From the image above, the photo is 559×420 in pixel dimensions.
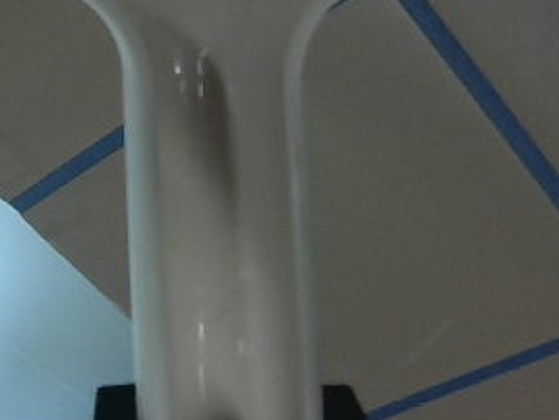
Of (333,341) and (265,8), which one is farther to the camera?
(333,341)

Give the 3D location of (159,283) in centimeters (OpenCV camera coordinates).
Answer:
(-1.9, 1.2, 14.1)

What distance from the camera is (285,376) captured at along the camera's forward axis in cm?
14.2

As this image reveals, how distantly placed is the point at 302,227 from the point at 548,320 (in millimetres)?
335

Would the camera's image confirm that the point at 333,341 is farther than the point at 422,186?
Yes

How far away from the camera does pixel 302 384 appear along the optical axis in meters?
0.14

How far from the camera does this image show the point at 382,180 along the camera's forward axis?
0.42m

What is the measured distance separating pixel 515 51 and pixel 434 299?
0.13 meters

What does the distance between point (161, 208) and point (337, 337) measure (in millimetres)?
336

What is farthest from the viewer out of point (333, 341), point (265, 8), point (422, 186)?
point (333, 341)

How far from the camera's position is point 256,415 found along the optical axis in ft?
0.46

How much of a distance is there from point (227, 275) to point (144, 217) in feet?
0.05

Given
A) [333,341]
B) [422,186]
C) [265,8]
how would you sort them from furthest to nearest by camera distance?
1. [333,341]
2. [422,186]
3. [265,8]

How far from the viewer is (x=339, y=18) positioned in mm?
377

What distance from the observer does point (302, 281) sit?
14.7cm

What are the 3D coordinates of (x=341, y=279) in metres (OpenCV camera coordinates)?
(0.029, 0.033, 0.450)

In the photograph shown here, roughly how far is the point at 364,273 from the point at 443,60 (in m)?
0.12

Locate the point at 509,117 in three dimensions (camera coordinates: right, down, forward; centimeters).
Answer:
(9.7, -4.0, 39.7)

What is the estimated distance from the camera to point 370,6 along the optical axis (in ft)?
1.23

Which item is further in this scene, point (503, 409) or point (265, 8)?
point (503, 409)

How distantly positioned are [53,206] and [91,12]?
0.345ft

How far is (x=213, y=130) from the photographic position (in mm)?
145

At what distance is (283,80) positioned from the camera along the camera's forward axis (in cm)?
14.9
